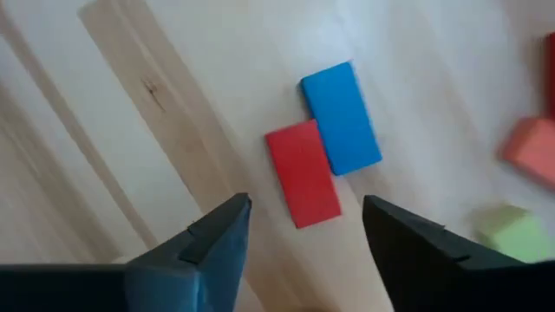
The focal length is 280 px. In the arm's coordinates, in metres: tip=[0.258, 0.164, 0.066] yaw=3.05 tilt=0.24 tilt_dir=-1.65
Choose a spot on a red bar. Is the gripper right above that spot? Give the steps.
Red bar: at (302, 173)
Spot straight below the gripper: (299, 177)
Gap right in the image ≈ 0.002 m
Gap up in the image ≈ 0.002 m
Image right, in the arm's axes = (cos(yaw), sin(yaw)) = (cos(3.05), sin(3.05)) = (-0.996, 0.091)
Image up, in the arm's axes = (-sin(yaw), cos(yaw)) = (-0.091, -0.996)
Move = gap right × image right + gap up × image up = 0.002 × (-0.996, 0.091) + 0.002 × (-0.091, -0.996) = (-0.002, -0.002) m
Goal = tip + move = (0.258, 0.164) + (-0.002, -0.002) = (0.256, 0.162) m
Distance to move = √((-0.002)² + (-0.002)²) = 0.003 m
Lined up (within 0.02 m)? 0.003 < 0.02, so yes
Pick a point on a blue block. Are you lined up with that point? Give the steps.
Blue block: at (341, 117)
Spot straight below the gripper: (299, 177)
Gap right in the image ≈ 0.024 m
Gap up in the image ≈ 0.035 m
Image right, in the arm's axes = (cos(yaw), sin(yaw)) = (cos(3.05), sin(3.05)) = (-0.996, 0.091)
Image up, in the arm's axes = (-sin(yaw), cos(yaw)) = (-0.091, -0.996)
Move = gap right × image right + gap up × image up = 0.024 × (-0.996, 0.091) + 0.035 × (-0.091, -0.996) = (-0.027, -0.033) m
Goal = tip + move = (0.258, 0.164) + (-0.027, -0.033) = (0.231, 0.131) m
Distance to move = √((-0.027)² + (-0.033)²) = 0.043 m
Lined up (within 0.02 m)? 0.043 ≥ 0.02, so no
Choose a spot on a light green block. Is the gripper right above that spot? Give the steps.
Light green block: at (513, 233)
Spot straight below the gripper: (299, 177)
Gap right in the image ≈ 0.142 m
Gap up in the image ≈ -0.039 m
Image right, in the arm's axes = (cos(yaw), sin(yaw)) = (cos(3.05), sin(3.05)) = (-0.996, 0.091)
Image up, in the arm's axes = (-sin(yaw), cos(yaw)) = (-0.091, -0.996)
Move = gap right × image right + gap up × image up = 0.142 × (-0.996, 0.091) + (-0.039) × (-0.091, -0.996) = (-0.138, 0.052) m
Goal = tip + move = (0.258, 0.164) + (-0.138, 0.052) = (0.120, 0.216) m
Distance to move = √((-0.138)² + 0.052²) = 0.147 m
Lined up (within 0.02 m)? 0.147 ≥ 0.02, so no
